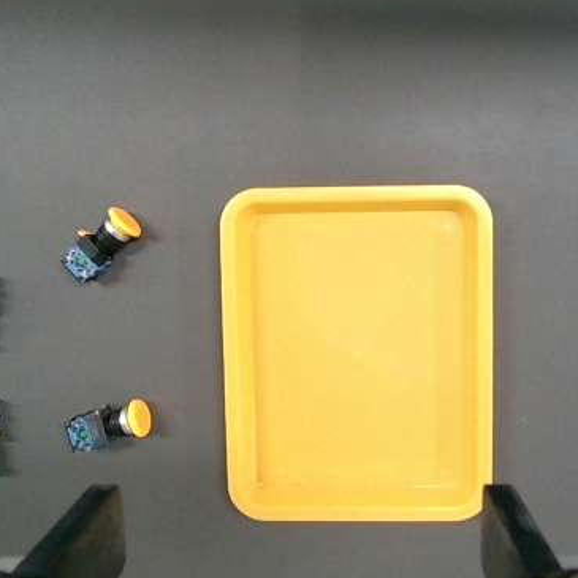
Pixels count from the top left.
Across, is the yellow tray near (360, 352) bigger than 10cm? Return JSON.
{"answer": true}
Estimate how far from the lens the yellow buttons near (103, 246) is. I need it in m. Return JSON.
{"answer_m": 0.607}
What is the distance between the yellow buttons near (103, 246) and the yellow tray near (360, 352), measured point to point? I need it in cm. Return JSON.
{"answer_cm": 27.8}
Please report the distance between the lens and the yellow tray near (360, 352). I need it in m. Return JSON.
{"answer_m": 0.628}
